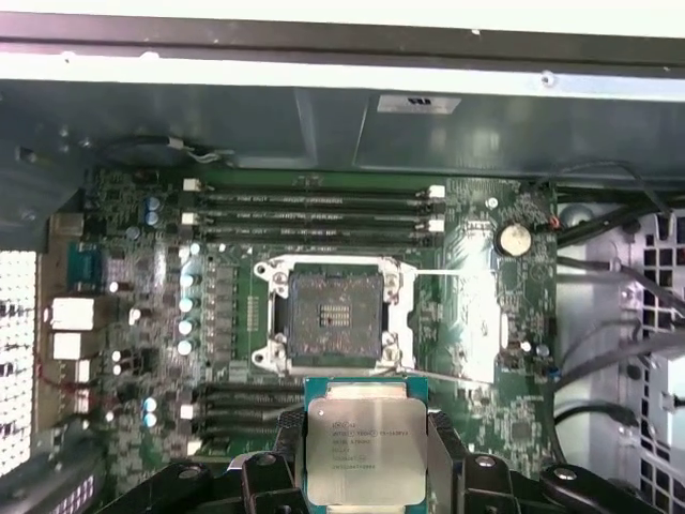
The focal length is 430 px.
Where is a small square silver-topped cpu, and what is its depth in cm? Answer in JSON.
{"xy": [365, 443], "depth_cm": 15.2}
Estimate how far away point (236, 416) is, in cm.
26.3
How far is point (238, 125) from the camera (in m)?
0.191
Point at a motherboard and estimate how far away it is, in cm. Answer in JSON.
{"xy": [253, 281], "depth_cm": 26.8}
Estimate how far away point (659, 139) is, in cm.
18.8
